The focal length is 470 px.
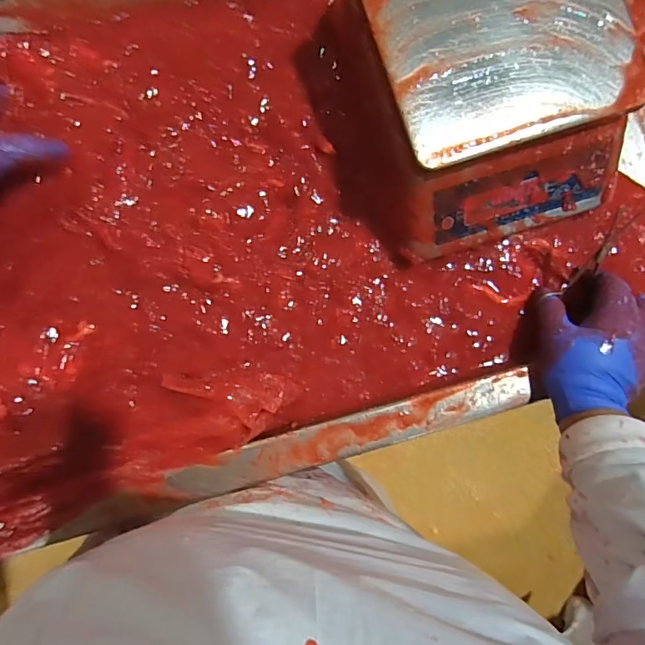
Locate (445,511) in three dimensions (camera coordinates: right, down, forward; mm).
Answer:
(336, 514, 1317)

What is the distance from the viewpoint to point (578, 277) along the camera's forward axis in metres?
0.479

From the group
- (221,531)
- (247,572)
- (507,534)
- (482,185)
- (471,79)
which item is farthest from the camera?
(507,534)

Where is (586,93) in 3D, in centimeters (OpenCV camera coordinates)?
(22.9, -20.0, 39.5)

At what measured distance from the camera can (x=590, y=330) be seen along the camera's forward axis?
1.446ft

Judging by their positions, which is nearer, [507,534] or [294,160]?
[294,160]

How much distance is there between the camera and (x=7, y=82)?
0.442 m

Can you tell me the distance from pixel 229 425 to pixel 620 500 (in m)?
0.323

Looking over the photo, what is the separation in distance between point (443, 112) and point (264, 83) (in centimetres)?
20.0

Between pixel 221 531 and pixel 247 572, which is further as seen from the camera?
pixel 221 531

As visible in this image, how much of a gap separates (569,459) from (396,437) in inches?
5.99

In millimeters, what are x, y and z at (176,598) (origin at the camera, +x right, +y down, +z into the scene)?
(-61, 114, 202)

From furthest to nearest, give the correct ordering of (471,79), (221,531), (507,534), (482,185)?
(507,534) → (482,185) → (471,79) → (221,531)

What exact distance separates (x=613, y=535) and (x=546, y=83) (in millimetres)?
362

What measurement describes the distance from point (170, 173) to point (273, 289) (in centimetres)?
15.2

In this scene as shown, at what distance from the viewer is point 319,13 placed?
1.572 ft

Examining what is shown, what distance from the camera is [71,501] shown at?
0.448 m

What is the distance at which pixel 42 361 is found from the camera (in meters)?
0.438

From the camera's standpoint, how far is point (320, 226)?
49.1 centimetres

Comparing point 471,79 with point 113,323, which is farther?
point 113,323

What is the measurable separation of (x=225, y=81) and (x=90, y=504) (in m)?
0.437

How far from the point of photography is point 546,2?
1.282 feet

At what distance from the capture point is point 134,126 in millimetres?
458
